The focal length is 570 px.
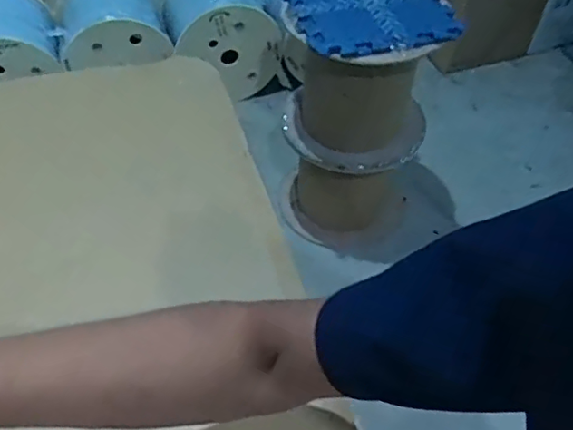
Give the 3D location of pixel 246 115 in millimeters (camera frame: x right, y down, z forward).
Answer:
(-133, -326, 1853)

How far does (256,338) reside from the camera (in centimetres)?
36.5

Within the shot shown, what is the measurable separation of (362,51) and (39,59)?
3.405 feet

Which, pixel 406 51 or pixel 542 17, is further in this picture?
pixel 542 17

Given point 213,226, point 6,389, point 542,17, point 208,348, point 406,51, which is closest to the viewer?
point 6,389

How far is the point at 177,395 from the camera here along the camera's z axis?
358 mm

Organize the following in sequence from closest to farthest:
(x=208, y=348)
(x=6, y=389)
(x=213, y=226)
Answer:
(x=6, y=389)
(x=208, y=348)
(x=213, y=226)

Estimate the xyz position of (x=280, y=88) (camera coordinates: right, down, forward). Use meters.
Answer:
(-0.021, -0.448, 2.002)

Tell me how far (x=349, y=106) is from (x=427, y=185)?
433 mm

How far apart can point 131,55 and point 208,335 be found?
1520mm

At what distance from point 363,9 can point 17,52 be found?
1030 mm

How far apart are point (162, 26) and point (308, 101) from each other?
91.9cm

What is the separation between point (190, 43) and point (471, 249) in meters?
1.593

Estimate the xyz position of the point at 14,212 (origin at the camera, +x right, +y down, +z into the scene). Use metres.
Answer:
(-0.325, -0.003, 0.663)

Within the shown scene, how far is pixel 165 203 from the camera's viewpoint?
2.169 ft

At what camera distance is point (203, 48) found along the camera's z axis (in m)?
1.767

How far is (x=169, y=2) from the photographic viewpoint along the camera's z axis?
1.897m

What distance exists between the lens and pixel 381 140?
4.733 feet

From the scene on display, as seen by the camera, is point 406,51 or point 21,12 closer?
point 406,51

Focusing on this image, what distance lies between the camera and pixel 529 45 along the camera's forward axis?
93.97 inches

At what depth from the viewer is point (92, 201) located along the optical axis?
66.2cm

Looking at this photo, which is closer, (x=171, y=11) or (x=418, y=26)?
(x=418, y=26)

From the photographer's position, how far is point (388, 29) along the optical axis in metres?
1.155
